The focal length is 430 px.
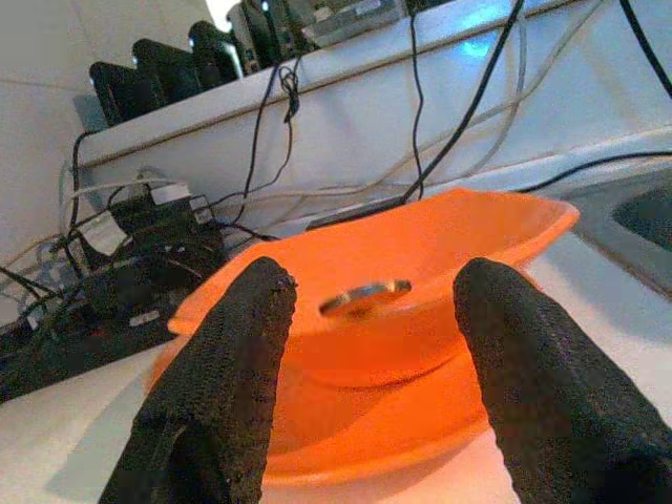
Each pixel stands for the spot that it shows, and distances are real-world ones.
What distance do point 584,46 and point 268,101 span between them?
0.399 metres

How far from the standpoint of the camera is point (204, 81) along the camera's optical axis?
668mm

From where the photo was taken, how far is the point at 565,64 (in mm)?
500

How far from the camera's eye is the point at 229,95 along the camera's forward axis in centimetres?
59.7

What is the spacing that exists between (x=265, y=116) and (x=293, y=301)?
21.69 inches

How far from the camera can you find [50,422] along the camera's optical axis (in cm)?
30.0

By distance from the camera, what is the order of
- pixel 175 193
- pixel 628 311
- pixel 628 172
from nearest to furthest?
pixel 628 311, pixel 628 172, pixel 175 193

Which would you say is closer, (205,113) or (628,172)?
(628,172)

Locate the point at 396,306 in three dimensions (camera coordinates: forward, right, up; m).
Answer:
(0.148, 0.021, -0.016)

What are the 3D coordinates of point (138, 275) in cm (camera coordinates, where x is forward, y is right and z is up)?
(40.2, -18.9, -1.5)

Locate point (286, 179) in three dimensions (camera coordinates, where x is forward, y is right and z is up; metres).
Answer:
(0.627, -0.076, 0.118)

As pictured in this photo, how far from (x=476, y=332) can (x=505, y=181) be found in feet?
1.675

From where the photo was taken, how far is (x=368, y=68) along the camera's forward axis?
55.0 centimetres

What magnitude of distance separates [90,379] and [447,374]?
0.309 meters

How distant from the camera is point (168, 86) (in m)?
0.682

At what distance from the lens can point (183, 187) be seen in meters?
0.605

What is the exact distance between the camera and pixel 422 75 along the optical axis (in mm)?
538

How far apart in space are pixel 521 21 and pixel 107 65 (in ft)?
2.105

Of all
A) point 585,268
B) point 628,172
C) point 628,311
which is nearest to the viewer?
point 628,311

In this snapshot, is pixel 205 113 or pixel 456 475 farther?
pixel 205 113

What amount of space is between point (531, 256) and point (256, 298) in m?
0.119

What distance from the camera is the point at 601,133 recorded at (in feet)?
1.714

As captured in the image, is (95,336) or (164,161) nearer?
(95,336)
